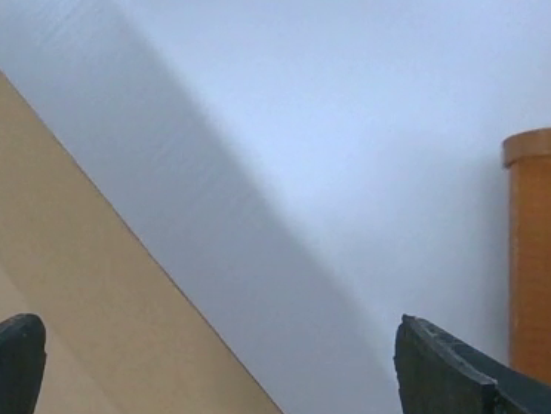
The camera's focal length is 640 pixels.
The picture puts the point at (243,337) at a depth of 11.3in.
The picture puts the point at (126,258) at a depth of 8.9in.
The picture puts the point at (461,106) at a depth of 12.1in.
